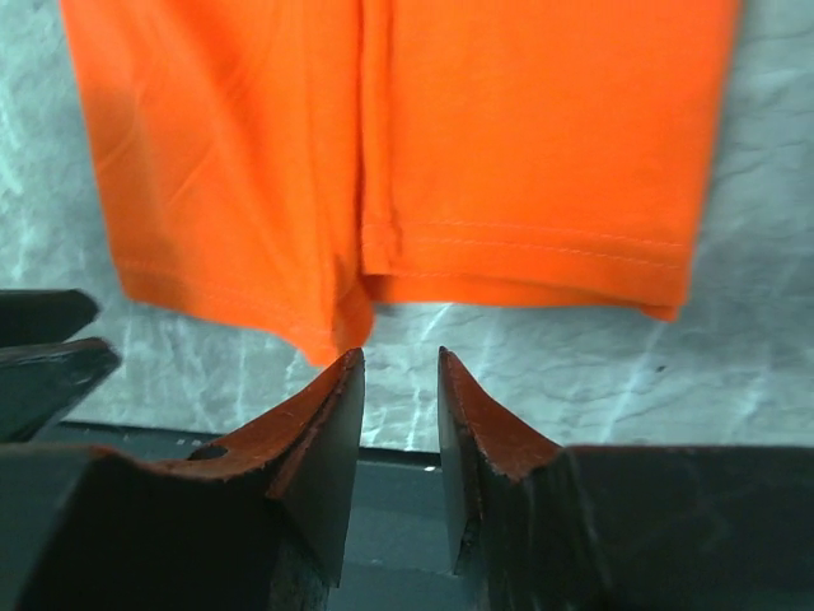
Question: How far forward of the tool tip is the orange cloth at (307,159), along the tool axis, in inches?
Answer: About 2 in along the axis.

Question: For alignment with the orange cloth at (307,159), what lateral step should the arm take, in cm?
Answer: It comes to 3 cm to the left.

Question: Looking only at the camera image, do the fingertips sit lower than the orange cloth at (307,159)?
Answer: Yes.

